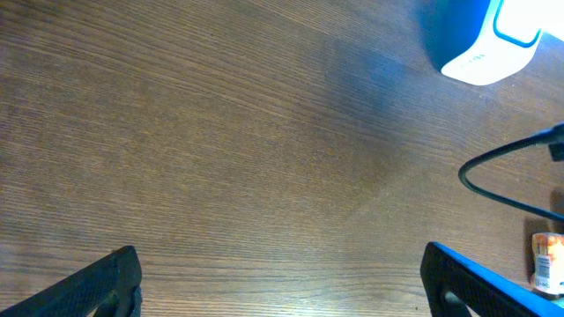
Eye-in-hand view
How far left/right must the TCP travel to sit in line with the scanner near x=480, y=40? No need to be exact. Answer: 22 cm right.
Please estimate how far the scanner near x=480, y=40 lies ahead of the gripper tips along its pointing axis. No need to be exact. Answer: 26 cm.
